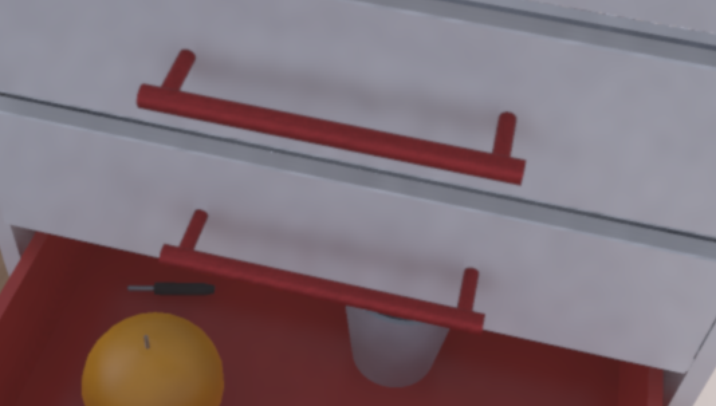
pixel <471, 345> depth estimate (inches): 25.8
the plug located at <176, 288> depth estimate (inches): 26.0
pixel <511, 320> depth estimate (inches): 20.6
pixel <24, 298> depth estimate (inches): 23.1
pixel <456, 299> depth estimate (inches): 20.5
pixel <105, 296> depth estimate (inches): 26.1
